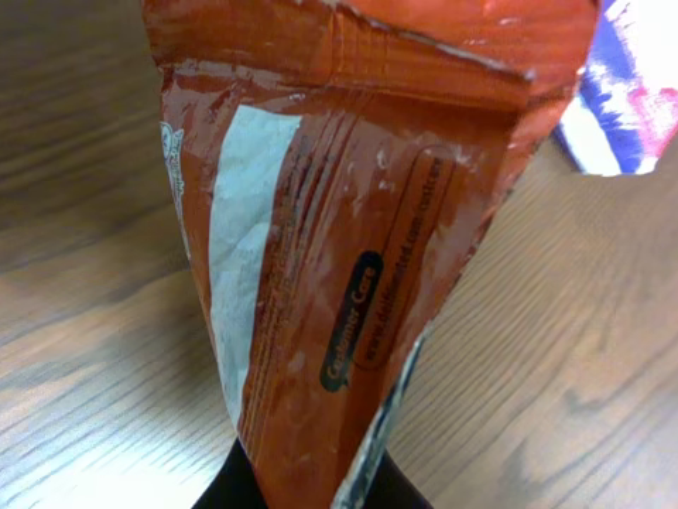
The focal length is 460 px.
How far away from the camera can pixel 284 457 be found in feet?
0.21

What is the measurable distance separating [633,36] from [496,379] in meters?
0.21

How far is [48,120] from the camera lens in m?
0.17

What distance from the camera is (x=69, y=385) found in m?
0.17

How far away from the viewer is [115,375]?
179mm

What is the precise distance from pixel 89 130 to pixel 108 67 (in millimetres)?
30

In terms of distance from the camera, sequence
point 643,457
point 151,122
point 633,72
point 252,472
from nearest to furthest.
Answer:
point 252,472
point 151,122
point 633,72
point 643,457

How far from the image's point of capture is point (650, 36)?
28.1 cm

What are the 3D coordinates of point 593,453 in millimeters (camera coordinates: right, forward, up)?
(181, 345, -142)

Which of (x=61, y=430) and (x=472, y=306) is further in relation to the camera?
(x=472, y=306)

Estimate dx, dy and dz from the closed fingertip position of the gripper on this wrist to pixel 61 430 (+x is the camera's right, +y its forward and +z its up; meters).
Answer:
(-0.098, 0.073, -0.034)

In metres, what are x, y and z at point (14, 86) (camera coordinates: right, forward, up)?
(-0.127, 0.167, 0.066)

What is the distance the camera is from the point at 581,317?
346 mm

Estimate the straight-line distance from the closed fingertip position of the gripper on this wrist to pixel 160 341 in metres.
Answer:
0.12

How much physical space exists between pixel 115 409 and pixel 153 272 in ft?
0.19

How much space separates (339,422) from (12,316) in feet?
0.52

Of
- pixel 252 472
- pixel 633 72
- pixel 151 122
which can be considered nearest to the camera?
pixel 252 472

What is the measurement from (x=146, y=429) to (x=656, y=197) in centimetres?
43.3

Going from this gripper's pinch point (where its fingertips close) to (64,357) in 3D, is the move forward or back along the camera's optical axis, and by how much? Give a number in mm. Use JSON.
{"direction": "forward", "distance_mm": 76}

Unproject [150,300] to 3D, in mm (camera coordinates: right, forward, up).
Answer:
(-81, 189, -20)

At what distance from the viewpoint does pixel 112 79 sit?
0.19 m

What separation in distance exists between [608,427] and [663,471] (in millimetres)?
83

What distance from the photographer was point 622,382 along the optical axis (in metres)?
0.37

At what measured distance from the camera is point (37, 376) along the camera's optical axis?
0.540 ft

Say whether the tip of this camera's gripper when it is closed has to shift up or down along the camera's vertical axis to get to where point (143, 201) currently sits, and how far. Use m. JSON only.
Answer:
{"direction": "up", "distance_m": 0.057}

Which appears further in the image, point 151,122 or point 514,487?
point 514,487
